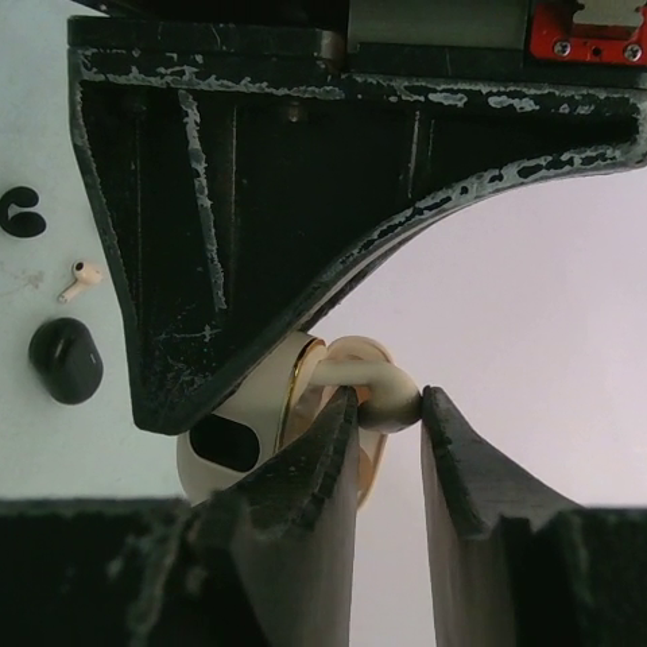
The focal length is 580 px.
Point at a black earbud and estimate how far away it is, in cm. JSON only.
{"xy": [22, 225], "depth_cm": 30.5}
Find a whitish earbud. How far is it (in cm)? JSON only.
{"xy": [85, 272], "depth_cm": 37.1}
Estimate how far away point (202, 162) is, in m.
0.105
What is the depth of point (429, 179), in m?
0.098
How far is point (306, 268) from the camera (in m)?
0.113
